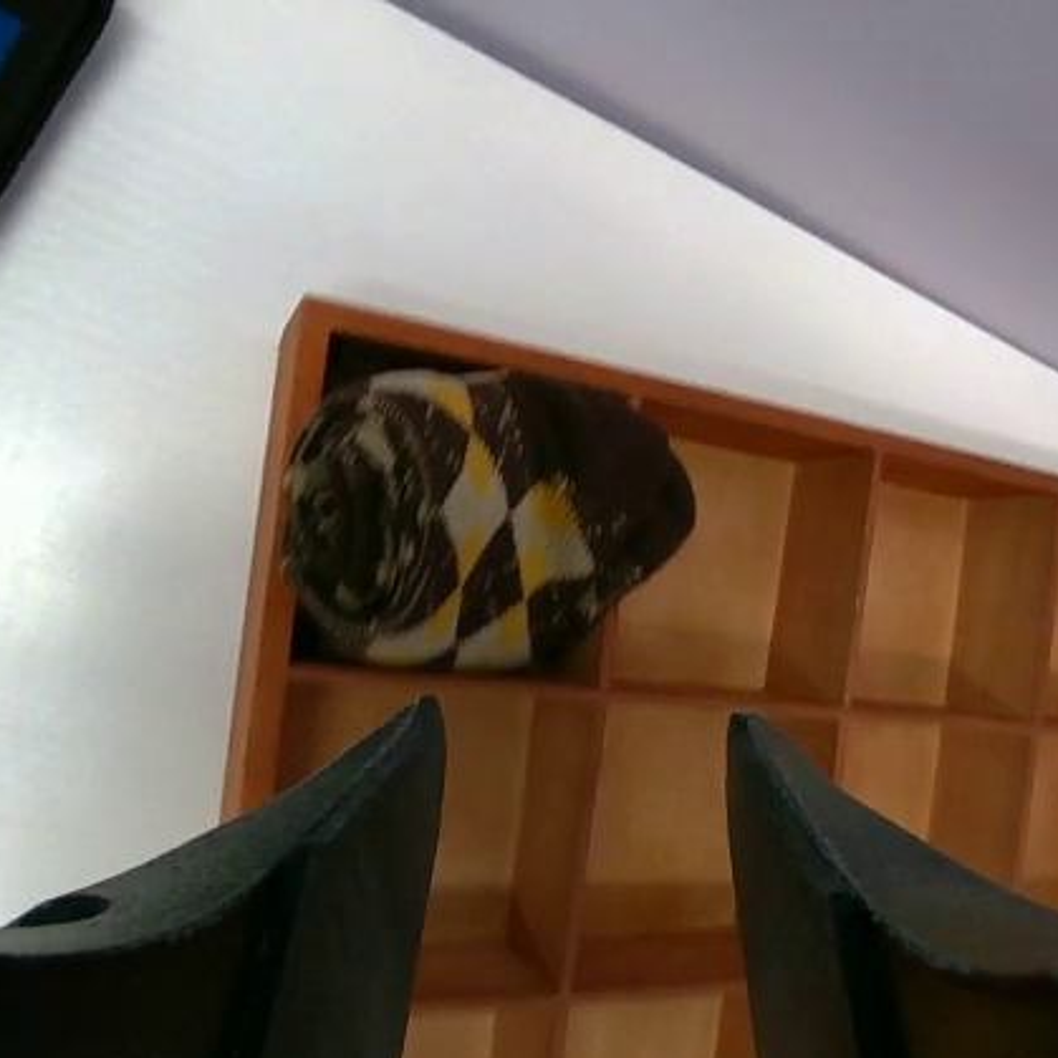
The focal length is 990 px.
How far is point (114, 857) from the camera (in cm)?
26.2
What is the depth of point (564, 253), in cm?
30.9
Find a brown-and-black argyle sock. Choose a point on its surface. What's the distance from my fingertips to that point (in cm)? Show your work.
Where the fingertips would meet: at (583, 730), depth: about 14.9 cm
Brown-and-black argyle sock: at (481, 518), depth: about 22.2 cm
Forward = object depth - fingertip depth = 22.2 - 14.9 = 7.3 cm
Right of the fingertips: about -2.6 cm
Down from the fingertips: about -3.9 cm
Straight-line distance = sqrt(forward^2 + right^2 + down^2) = sqrt(7.3^2 + (-2.6)^2 + (-3.9)^2) = 8.7 cm
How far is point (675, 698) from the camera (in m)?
0.295
